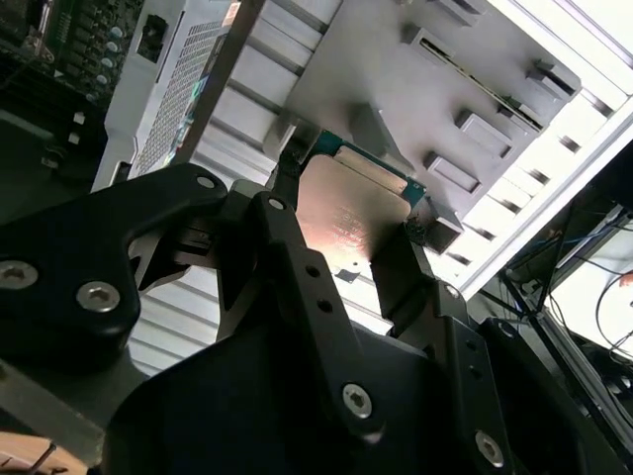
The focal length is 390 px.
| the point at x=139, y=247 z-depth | 0.084 meters. |
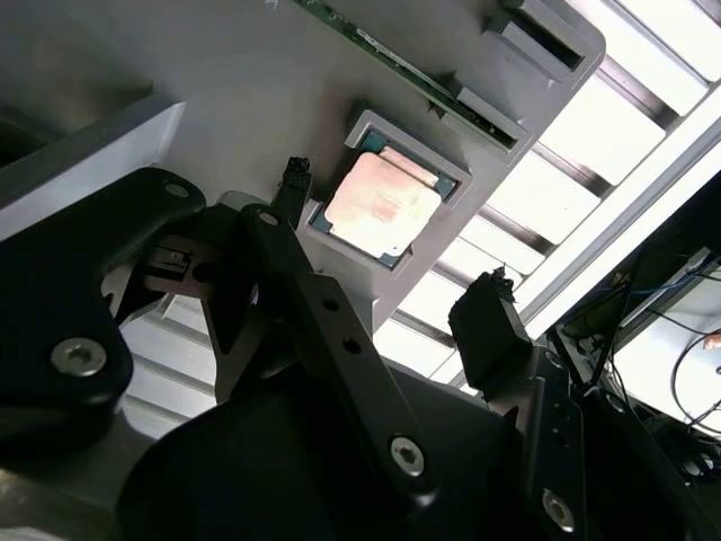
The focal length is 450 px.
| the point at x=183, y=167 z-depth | 0.210 meters. |
